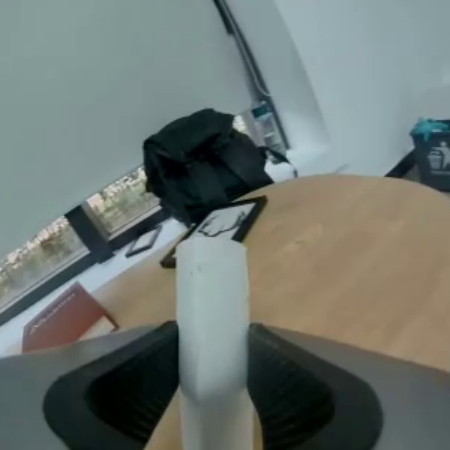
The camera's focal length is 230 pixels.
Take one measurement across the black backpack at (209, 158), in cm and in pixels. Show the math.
Physical size ≈ 36.3 cm
Edges: (150, 190), (248, 138)
Size in the image = sqrt((248 - 150)^2 + (190 - 138)^2) = 111 px
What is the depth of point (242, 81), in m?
0.88
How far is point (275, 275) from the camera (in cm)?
26.5
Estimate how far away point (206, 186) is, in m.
0.65
